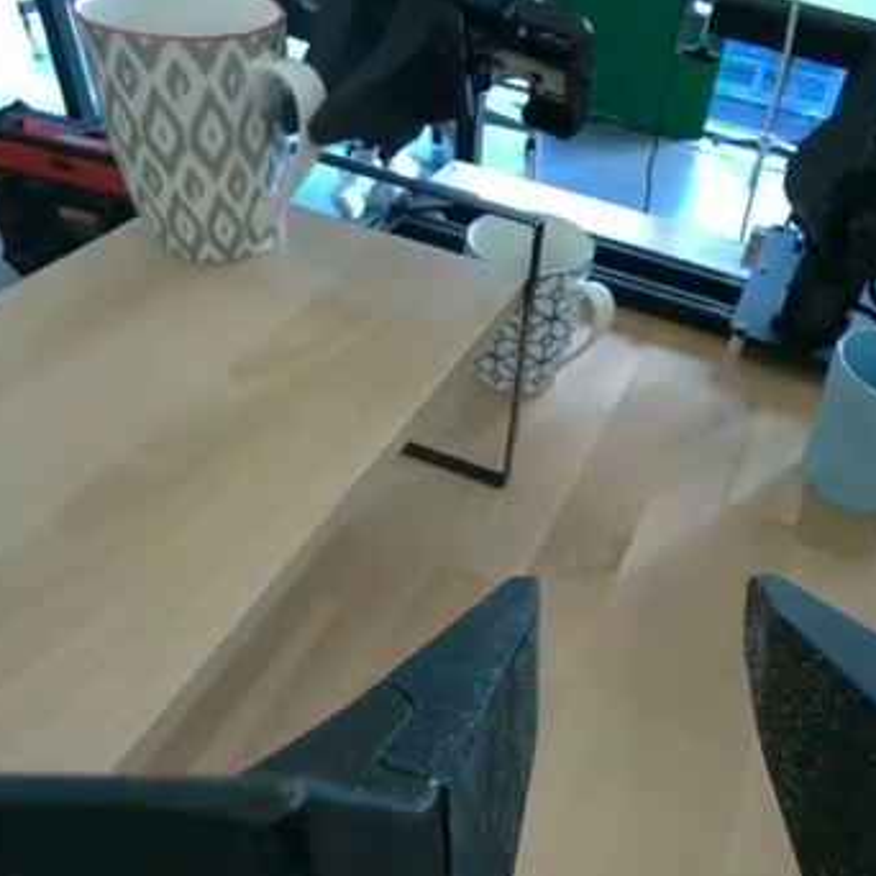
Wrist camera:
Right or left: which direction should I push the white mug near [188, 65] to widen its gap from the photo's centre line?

Left.

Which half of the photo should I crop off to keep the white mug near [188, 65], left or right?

Right.

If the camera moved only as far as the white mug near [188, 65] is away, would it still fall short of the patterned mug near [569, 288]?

Yes.

